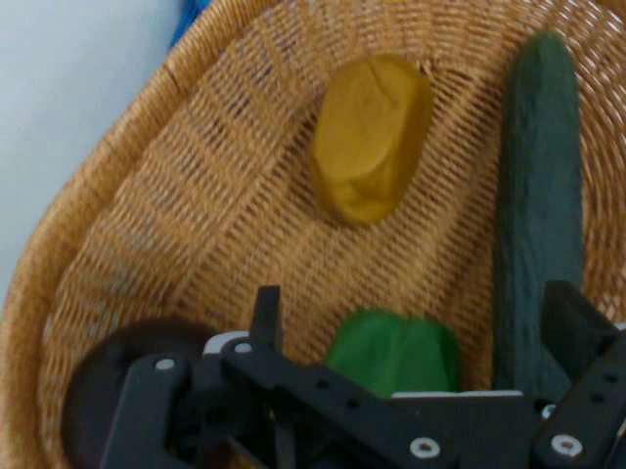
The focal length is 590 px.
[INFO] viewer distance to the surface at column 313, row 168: 288 mm
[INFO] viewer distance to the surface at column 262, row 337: 143 mm
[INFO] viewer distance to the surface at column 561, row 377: 226 mm
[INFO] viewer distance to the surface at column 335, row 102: 292 mm
